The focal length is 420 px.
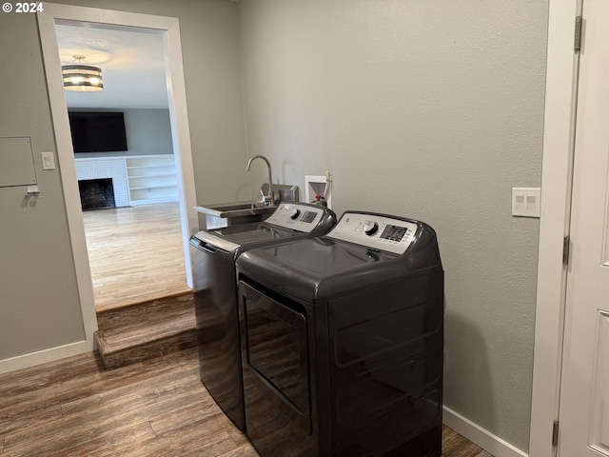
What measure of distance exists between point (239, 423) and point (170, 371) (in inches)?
33.4

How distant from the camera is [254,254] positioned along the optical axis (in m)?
1.76

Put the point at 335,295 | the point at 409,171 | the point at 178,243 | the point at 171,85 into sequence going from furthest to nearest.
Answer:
the point at 178,243 → the point at 171,85 → the point at 409,171 → the point at 335,295

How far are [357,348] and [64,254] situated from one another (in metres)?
2.31

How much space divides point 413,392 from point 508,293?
0.54 m

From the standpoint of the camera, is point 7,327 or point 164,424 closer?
point 164,424

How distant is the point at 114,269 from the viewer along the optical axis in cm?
450

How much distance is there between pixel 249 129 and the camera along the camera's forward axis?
3449 mm

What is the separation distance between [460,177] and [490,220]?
22 cm

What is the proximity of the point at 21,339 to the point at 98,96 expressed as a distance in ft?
22.2

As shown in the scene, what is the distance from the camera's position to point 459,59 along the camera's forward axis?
1714 millimetres

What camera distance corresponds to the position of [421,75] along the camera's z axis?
1.88 meters

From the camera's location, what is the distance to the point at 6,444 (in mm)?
2090

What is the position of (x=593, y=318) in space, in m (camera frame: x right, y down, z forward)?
(0.99, 0.31, 1.45)

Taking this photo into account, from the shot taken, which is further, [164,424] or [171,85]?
[171,85]

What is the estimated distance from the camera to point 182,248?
17.8ft

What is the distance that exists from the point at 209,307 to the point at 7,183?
1588 mm

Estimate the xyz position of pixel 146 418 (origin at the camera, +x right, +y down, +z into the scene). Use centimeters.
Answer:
(-84, 101, 225)

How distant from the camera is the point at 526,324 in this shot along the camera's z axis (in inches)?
64.1

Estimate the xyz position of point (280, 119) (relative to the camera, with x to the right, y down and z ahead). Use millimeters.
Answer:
(-172, -772, 3004)

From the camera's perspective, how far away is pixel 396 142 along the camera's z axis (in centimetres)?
205

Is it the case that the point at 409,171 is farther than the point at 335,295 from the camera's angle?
Yes

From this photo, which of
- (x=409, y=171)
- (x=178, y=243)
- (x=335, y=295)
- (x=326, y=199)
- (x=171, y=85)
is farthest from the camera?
(x=178, y=243)
